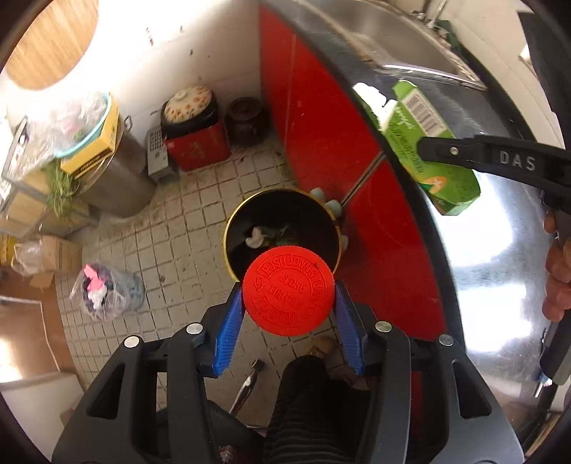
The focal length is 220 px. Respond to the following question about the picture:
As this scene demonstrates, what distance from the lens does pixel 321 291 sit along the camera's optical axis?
0.110 metres

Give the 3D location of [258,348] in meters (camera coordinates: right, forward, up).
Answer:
(-0.125, 0.876, -0.512)

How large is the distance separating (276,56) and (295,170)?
465 mm

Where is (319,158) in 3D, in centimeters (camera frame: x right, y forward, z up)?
(9.0, 57.7, 20.5)

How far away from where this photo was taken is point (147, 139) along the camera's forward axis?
921mm

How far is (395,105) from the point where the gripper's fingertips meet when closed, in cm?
17.4

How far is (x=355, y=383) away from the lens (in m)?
0.824

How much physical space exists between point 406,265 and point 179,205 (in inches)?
40.31

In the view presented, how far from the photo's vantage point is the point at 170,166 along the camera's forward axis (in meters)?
0.917

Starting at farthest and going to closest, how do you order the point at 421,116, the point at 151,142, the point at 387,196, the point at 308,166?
the point at 151,142
the point at 308,166
the point at 387,196
the point at 421,116

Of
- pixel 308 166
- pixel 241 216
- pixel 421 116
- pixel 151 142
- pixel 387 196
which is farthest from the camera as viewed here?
pixel 151 142

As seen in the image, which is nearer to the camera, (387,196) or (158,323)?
(387,196)

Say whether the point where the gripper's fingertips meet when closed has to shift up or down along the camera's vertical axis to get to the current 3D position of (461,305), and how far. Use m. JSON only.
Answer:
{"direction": "down", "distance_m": 0.044}

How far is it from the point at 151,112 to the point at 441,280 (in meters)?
1.253

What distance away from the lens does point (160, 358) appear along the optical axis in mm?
61

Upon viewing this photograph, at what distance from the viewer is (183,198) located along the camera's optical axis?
101.6 cm

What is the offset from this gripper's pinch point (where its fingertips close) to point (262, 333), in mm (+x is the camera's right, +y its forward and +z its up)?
(-108, 764, -406)

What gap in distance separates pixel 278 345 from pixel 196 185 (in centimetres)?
86.2

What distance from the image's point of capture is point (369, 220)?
41.5 cm

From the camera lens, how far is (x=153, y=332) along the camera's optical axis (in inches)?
33.77

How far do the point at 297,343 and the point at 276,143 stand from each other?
99.2cm

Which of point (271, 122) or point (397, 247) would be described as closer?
point (397, 247)

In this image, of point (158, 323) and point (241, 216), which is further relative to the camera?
point (158, 323)

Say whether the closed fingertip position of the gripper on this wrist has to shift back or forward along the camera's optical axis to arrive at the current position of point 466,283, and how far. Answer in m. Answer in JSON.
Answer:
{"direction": "forward", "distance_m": 0.049}

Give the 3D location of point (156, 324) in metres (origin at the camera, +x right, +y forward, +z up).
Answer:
(-0.634, 0.868, -0.444)

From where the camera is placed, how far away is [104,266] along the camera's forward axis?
667mm

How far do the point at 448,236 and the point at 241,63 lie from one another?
104.5 centimetres
